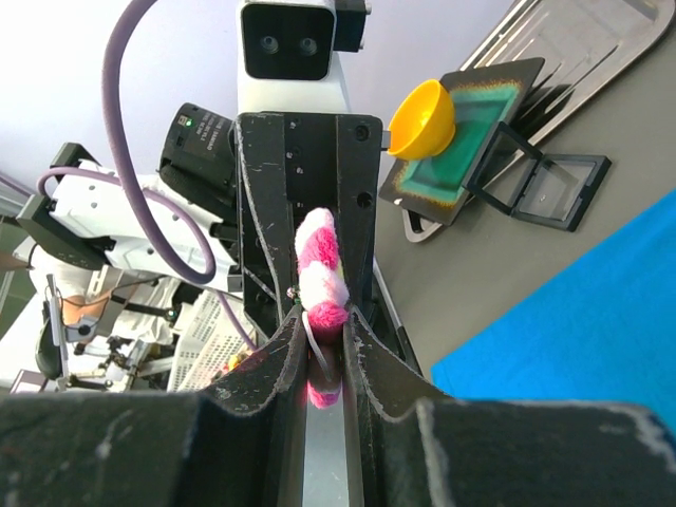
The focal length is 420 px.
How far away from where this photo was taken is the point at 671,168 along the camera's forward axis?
12.03 inches

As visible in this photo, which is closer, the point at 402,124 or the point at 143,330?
the point at 402,124

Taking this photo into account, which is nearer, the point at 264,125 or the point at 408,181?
the point at 264,125

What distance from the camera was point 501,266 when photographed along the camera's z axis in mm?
410

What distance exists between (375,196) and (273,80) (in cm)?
7.7

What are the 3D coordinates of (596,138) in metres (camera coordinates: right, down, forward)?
(0.235, -0.107, 0.372)

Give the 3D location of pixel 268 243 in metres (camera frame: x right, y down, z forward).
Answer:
(-0.029, -0.006, 0.177)

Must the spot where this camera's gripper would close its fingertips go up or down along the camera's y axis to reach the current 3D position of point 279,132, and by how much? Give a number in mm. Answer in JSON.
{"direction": "up", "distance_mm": 77}

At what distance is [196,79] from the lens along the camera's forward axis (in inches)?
25.86

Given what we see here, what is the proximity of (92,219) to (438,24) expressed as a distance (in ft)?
1.90

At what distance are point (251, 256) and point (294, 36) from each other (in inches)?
4.18

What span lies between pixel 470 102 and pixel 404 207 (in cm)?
16.0

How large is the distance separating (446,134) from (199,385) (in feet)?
2.52

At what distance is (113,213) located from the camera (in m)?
0.38

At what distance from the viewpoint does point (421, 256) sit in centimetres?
53.3

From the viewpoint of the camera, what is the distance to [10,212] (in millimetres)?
708

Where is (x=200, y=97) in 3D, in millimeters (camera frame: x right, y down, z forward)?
(-225, -261, 673)

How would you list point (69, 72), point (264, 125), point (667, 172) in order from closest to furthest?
point (264, 125) → point (667, 172) → point (69, 72)

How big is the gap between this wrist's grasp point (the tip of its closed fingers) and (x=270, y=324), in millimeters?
69

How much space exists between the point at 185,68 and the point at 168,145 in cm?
46.0

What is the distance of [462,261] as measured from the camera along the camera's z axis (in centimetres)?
46.4

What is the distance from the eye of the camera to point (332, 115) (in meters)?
0.19

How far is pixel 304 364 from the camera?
0.336ft

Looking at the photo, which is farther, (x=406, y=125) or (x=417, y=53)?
(x=417, y=53)

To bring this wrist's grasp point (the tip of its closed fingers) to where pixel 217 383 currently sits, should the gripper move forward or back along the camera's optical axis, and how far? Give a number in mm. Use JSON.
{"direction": "back", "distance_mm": 68}

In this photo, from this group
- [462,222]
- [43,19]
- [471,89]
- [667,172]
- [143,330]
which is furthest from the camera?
[143,330]

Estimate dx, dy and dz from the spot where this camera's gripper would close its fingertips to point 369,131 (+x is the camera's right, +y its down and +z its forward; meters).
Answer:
(0.018, -0.079, 0.046)
